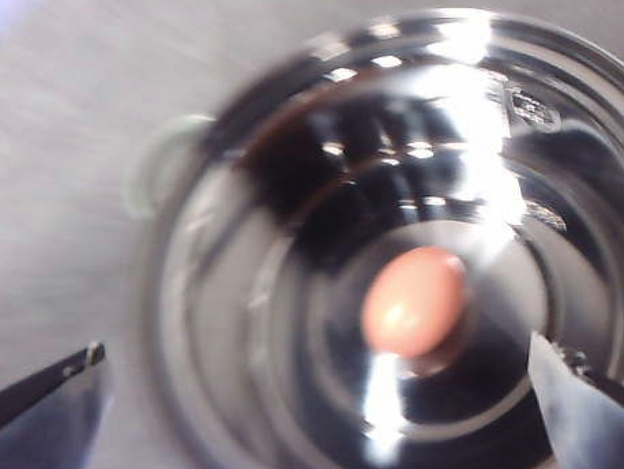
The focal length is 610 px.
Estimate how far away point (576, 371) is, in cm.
11.8
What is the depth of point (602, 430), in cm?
10.7
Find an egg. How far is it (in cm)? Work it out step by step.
Position in the image: (412, 303)
Edges: (385, 353), (444, 251)
Size in the image = sqrt((444 - 385)^2 + (353 - 251)^2) = 118 px
True size: about 5.6 cm
Distance from the camera = focal length * true size / size in the image = 610 * 5.6 / 118 = 28.9 cm
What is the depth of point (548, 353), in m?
0.128
